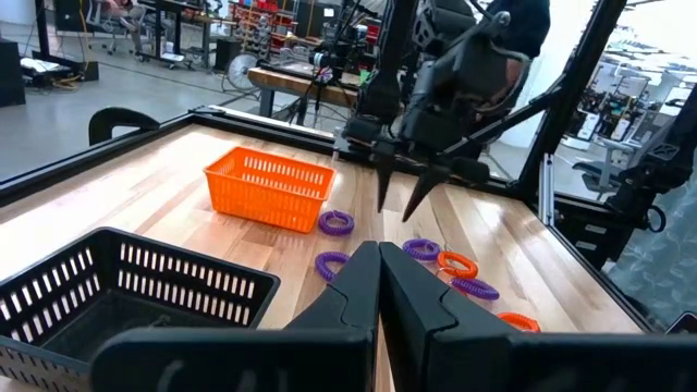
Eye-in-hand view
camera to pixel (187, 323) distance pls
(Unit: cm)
28.1 centimeters
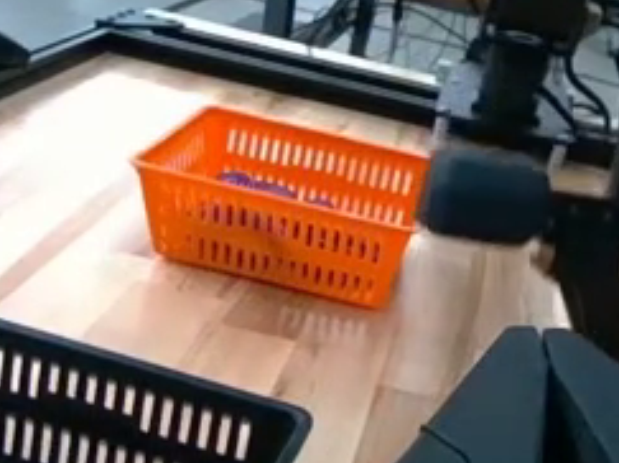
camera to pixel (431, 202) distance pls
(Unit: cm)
26.8 centimeters
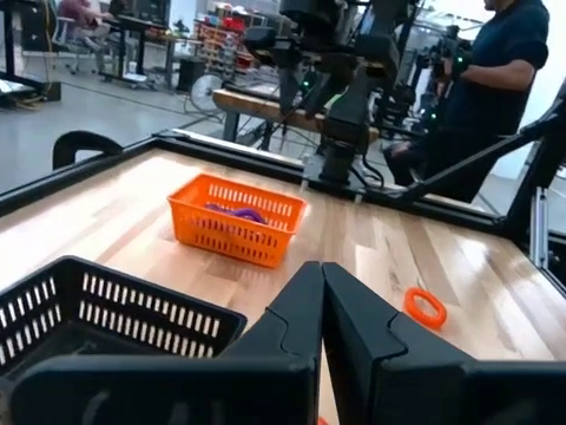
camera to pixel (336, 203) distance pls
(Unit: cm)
71.5 centimeters
